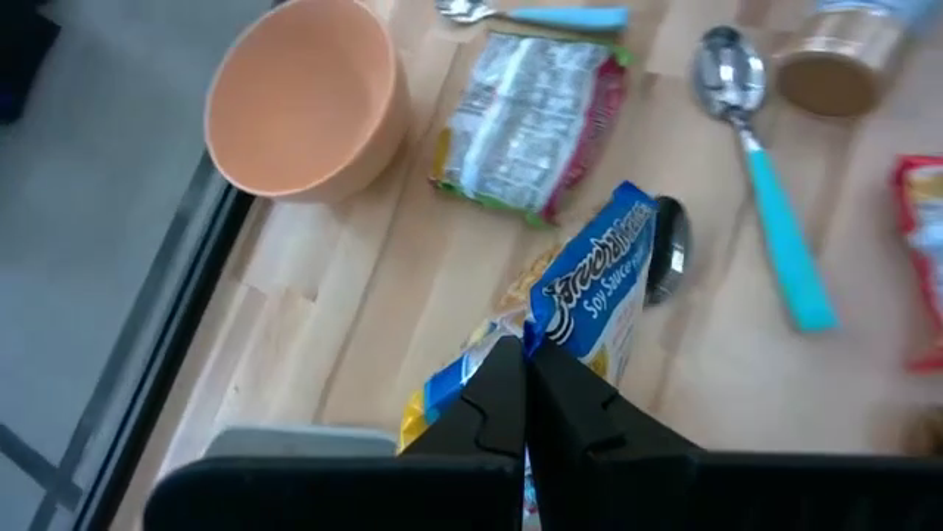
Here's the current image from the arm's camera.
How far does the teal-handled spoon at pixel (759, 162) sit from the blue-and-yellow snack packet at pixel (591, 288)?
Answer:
Best guess: 223 millimetres.
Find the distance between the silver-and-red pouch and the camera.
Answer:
It's 302 millimetres away.
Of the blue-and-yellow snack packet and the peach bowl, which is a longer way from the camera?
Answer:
My answer is the peach bowl.
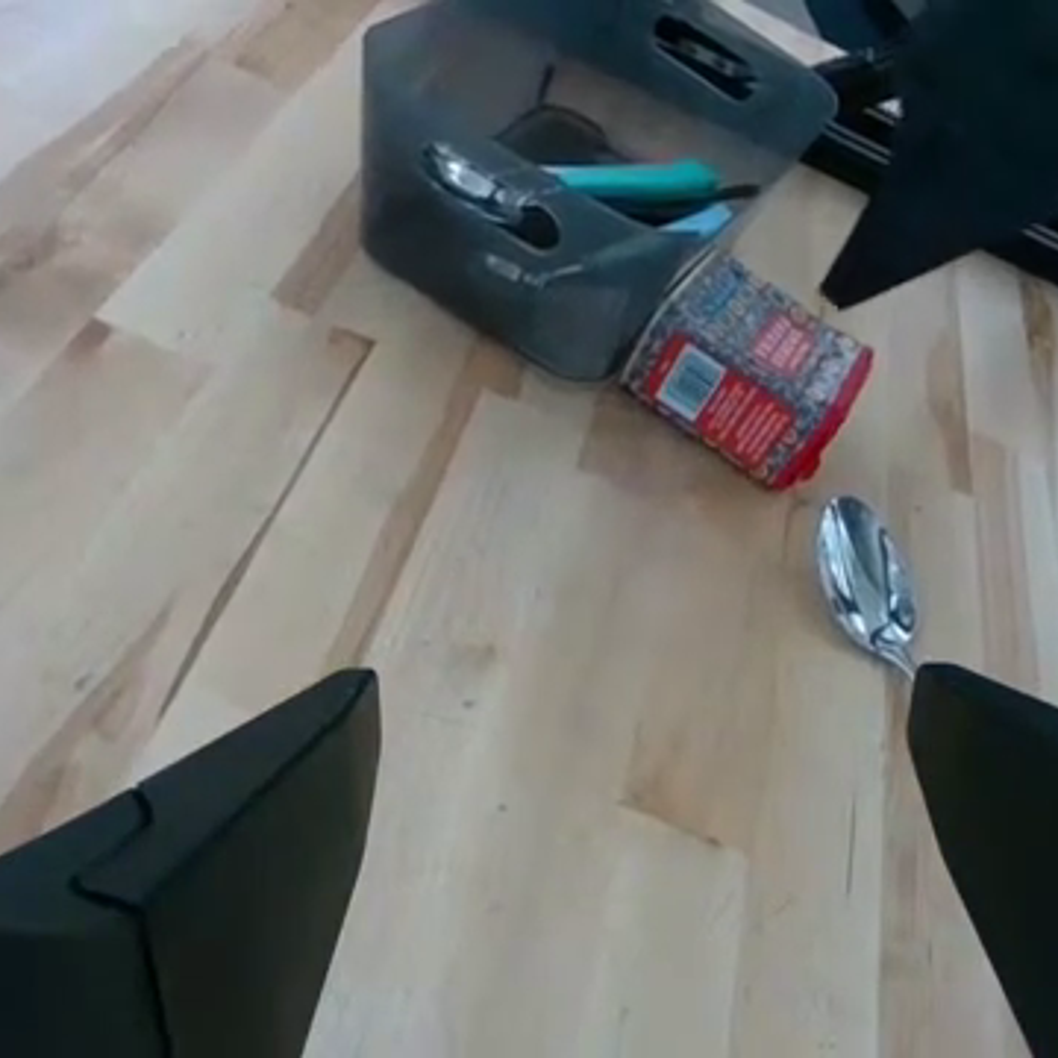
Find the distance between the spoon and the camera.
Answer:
It's 360 millimetres away.
